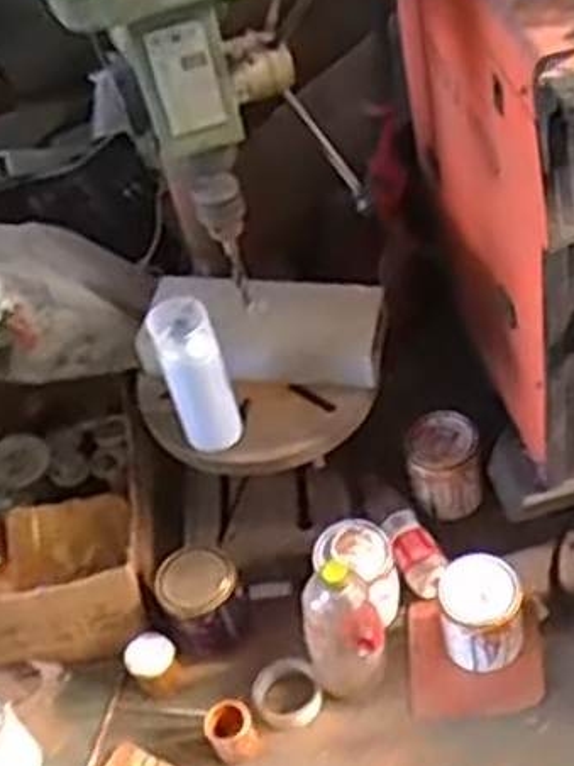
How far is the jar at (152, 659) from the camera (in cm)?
139.6
